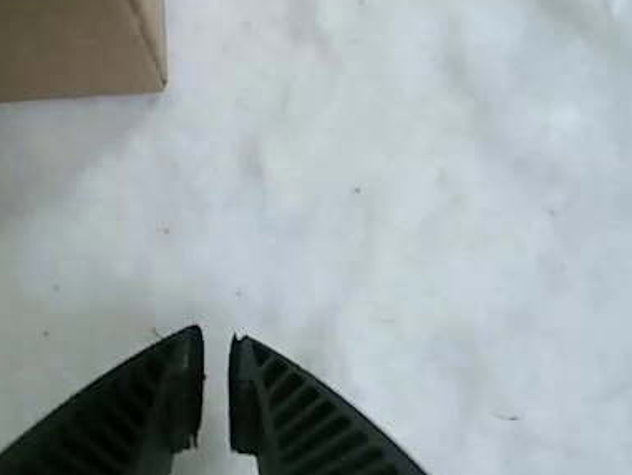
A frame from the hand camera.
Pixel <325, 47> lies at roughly 164 mm from the camera.
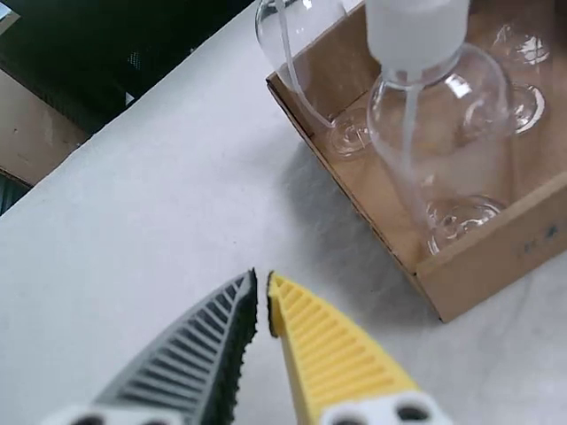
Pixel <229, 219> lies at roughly 230 mm from the camera.
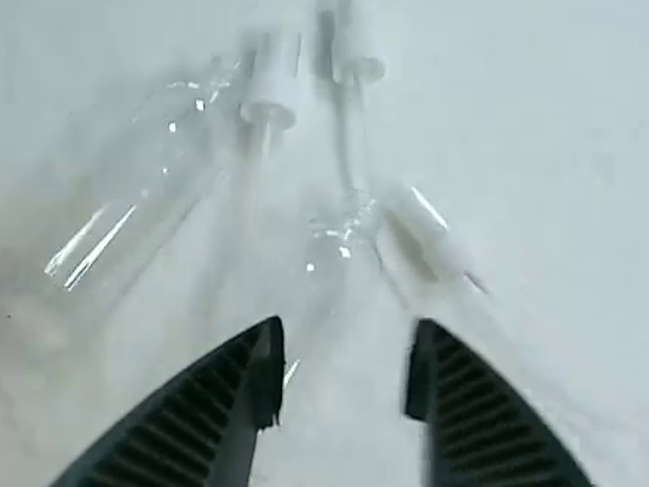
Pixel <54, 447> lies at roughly 253 mm from the camera.
